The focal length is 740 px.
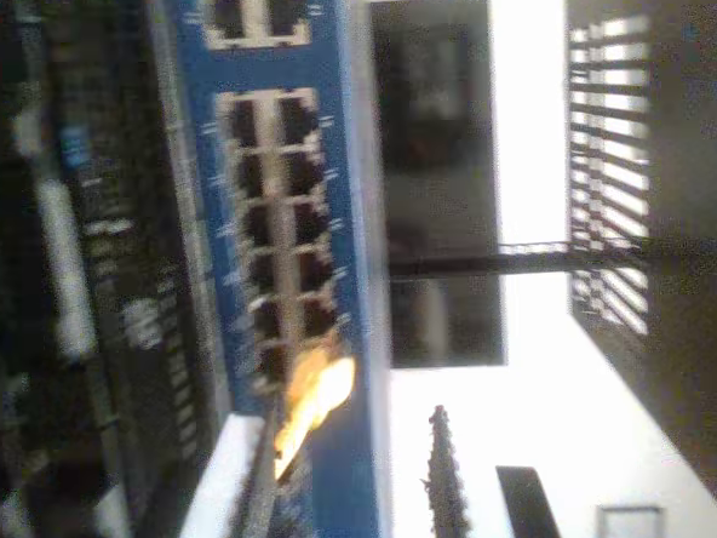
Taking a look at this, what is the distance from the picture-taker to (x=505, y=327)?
289.4cm

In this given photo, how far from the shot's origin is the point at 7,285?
192mm

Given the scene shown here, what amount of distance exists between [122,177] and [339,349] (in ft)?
0.245

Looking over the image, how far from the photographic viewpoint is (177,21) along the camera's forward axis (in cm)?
18.6

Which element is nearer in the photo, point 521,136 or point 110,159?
point 110,159

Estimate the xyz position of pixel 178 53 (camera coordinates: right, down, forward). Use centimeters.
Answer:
(-4.6, -5.5, 18.9)

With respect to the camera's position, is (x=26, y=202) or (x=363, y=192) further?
(x=363, y=192)

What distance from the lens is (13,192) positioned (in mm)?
186

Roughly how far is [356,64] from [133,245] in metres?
0.084

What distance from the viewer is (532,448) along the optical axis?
2964 millimetres

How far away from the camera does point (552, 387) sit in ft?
9.552

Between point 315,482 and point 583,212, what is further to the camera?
point 583,212

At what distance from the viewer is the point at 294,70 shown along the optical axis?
190mm

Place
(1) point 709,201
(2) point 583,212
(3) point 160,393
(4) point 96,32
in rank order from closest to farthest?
(4) point 96,32 < (3) point 160,393 < (1) point 709,201 < (2) point 583,212

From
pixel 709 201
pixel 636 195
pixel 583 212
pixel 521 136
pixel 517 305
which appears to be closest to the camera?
pixel 709 201

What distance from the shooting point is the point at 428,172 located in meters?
1.391

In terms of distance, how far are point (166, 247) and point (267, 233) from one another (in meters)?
0.027

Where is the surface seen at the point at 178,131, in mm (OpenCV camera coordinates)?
(-46, -35, 190)

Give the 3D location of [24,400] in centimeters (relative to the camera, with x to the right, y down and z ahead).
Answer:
(-9.1, 3.6, 20.3)

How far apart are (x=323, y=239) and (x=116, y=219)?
0.178ft

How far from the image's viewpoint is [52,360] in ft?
0.655

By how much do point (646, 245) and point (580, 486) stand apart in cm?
279.6

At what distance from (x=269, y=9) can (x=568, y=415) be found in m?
2.937
